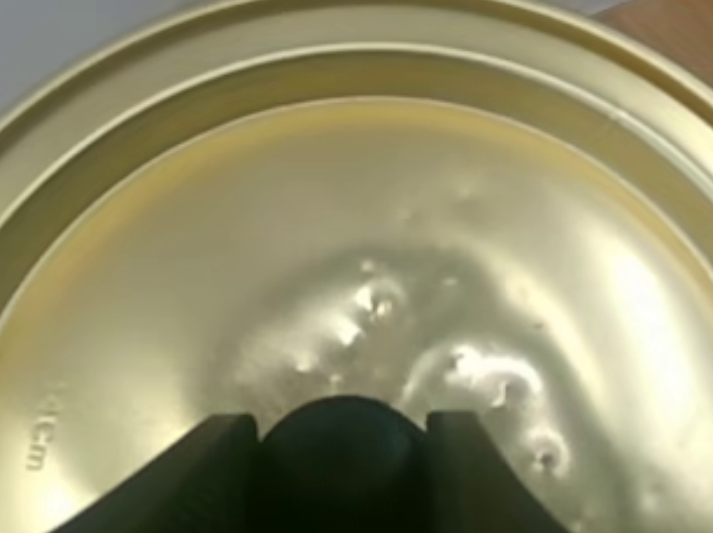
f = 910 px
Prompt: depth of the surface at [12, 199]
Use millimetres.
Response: The depth is 157 millimetres.

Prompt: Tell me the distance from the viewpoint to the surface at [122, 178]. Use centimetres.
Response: About 16.3 centimetres.

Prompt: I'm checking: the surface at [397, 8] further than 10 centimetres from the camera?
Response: yes

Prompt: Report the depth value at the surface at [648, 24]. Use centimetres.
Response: That's 39.3 centimetres.

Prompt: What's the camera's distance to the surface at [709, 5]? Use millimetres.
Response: Depth: 390 millimetres.

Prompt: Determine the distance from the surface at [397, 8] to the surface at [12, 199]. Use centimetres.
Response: I'd say 7.3 centimetres.

